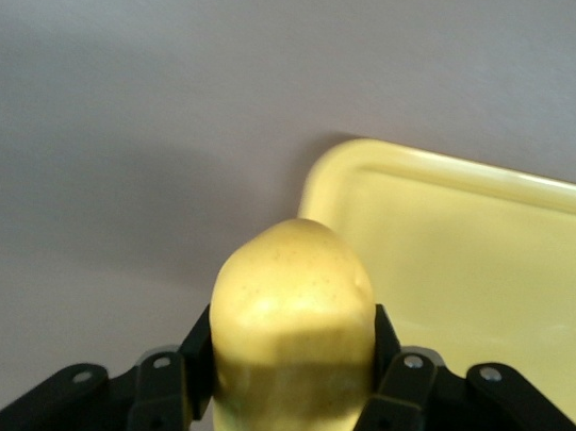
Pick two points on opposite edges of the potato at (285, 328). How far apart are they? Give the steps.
True span ≈ 5.0 cm
Endpoints: (212, 328), (373, 328)
Span in the image = 373 - 212 = 161 px
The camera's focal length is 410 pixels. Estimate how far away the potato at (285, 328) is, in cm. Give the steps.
Depth = focal length × true span / span in the image = 410 × 5.0 / 161 = 12.7 cm
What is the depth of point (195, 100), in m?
0.264
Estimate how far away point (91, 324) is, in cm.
30.3
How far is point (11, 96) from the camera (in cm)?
26.2
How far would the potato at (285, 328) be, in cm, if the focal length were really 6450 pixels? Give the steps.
Depth = focal length × true span / span in the image = 6450 × 5.0 / 161 = 200.3 cm
